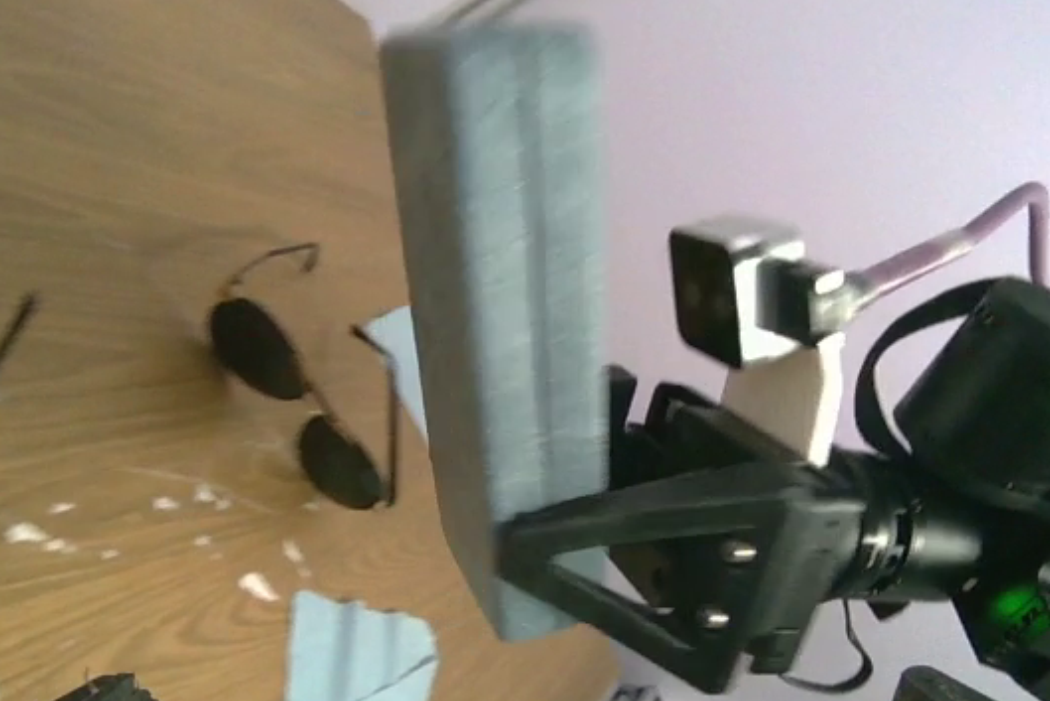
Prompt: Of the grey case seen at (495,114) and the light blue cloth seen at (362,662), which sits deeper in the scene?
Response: light blue cloth

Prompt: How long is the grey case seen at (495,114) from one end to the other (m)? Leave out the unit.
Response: 0.150

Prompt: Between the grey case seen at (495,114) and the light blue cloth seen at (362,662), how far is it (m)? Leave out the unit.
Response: 0.344

